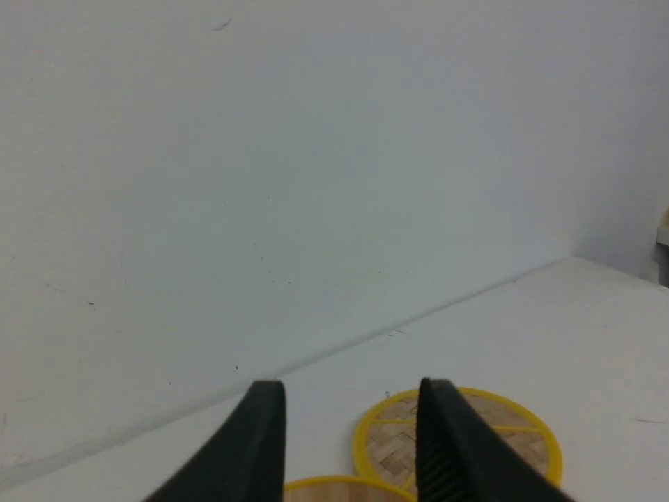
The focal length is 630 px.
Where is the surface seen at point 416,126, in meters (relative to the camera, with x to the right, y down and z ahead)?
(0.112, -0.170, 0.862)

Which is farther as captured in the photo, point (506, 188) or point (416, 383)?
point (506, 188)

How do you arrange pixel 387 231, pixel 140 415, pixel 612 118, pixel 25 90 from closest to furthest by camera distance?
pixel 25 90
pixel 140 415
pixel 387 231
pixel 612 118

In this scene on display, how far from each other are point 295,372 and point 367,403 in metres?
0.122

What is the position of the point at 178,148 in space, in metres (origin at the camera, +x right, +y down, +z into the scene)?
(-0.170, -0.112, 0.689)

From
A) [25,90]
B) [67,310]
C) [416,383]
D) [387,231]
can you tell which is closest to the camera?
[25,90]

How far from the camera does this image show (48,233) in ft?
2.106

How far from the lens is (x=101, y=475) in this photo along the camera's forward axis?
70.1cm

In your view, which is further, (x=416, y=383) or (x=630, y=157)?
(x=630, y=157)

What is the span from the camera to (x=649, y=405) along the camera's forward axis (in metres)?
0.761

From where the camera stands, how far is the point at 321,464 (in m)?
0.699

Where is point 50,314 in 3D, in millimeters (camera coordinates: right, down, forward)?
(-303, 67, 670)

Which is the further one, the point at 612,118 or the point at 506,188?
the point at 612,118

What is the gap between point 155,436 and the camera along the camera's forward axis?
0.758 meters

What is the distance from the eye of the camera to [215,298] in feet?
2.547

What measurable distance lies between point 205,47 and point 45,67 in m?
0.160

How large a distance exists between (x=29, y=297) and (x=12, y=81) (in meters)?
0.218

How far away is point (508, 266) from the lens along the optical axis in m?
1.076

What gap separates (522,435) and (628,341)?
0.976ft

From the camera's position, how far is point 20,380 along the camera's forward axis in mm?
675

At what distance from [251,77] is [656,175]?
0.883m

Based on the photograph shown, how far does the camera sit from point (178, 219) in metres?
0.716

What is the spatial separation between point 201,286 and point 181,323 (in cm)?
5.1
